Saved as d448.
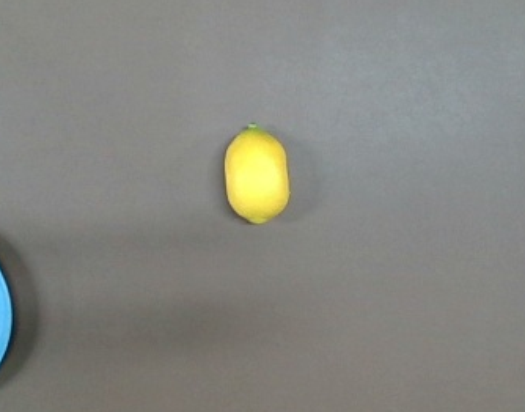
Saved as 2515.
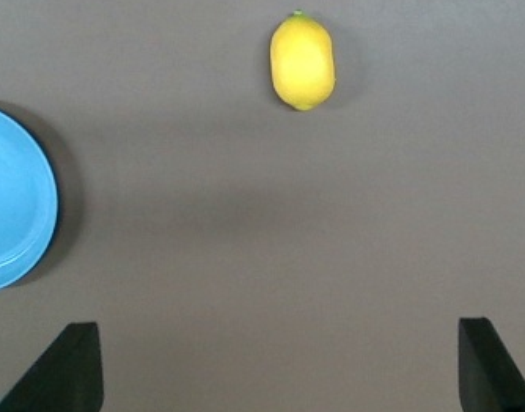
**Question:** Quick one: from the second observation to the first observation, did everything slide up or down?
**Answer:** Down.

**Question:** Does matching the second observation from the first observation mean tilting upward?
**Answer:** No.

